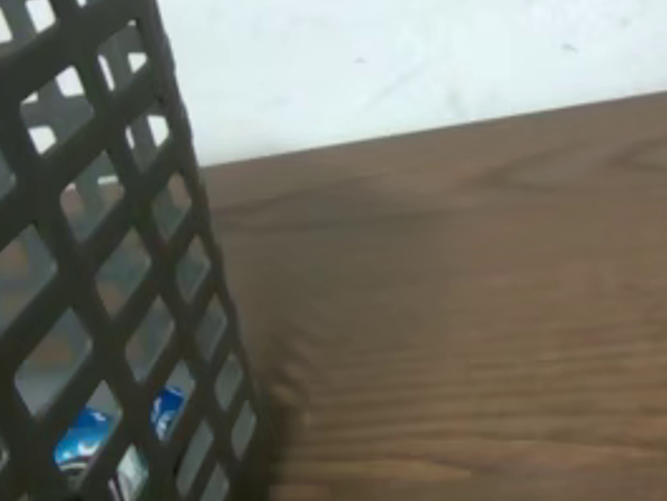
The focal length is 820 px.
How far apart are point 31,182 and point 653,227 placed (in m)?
0.333

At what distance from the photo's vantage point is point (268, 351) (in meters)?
0.432

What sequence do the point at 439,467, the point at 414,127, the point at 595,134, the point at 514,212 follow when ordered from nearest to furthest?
the point at 439,467 → the point at 514,212 → the point at 595,134 → the point at 414,127

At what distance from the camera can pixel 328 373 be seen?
40.0 cm

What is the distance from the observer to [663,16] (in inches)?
21.50

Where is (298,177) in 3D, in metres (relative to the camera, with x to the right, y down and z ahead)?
(-0.023, -0.053, 0.610)

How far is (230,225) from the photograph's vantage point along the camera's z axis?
56.9 centimetres

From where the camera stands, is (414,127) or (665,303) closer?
(665,303)

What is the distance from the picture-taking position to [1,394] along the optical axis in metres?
0.179

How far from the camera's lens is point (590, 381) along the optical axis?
34.2 centimetres

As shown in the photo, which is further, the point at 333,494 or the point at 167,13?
the point at 167,13

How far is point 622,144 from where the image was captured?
1.695 feet

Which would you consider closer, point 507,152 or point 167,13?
point 507,152

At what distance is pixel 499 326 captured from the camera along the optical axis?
0.394 meters

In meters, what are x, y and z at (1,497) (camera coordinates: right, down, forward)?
(-0.065, 0.049, 0.177)

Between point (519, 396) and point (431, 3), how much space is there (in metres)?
0.329

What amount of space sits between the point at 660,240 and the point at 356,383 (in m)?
0.178

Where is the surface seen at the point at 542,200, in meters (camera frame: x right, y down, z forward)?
(0.127, -0.031, 0.485)

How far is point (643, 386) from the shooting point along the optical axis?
330mm

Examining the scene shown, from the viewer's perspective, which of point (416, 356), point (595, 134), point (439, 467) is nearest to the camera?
point (439, 467)

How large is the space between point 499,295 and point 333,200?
178 mm

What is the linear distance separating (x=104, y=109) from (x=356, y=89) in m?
0.412

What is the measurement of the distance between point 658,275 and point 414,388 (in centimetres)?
13.6
